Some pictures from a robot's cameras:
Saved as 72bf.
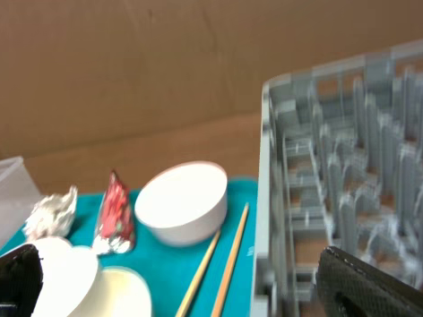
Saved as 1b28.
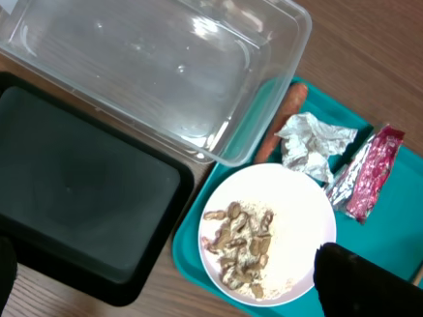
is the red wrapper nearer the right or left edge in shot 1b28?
right
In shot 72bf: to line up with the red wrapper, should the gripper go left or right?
left
